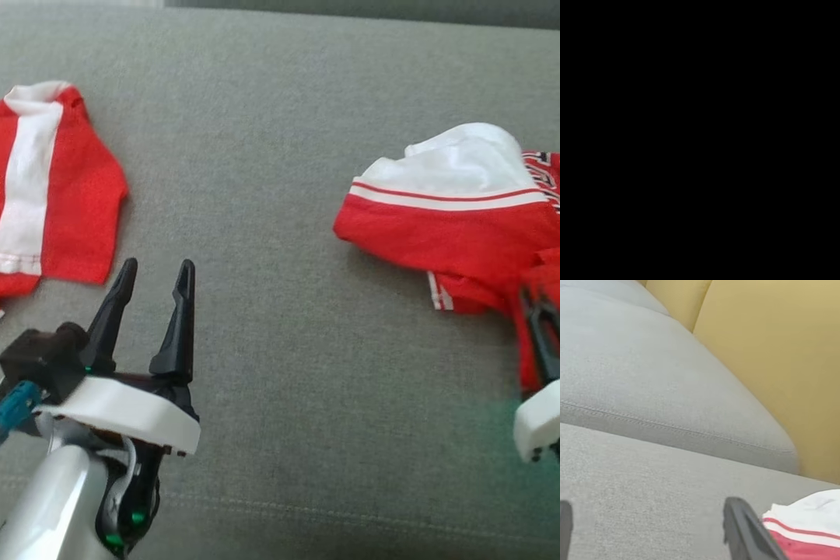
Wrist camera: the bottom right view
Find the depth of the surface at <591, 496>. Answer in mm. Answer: 310
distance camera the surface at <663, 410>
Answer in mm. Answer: 660
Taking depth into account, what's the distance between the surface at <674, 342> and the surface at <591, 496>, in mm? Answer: 854
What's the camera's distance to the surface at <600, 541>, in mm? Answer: 264
